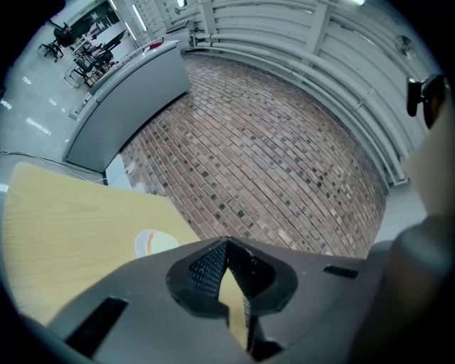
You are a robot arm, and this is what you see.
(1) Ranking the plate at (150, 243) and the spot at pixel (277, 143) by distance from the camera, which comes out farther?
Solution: The spot at pixel (277, 143).
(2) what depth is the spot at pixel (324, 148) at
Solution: 760 millimetres.
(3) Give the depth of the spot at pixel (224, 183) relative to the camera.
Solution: 770 millimetres.
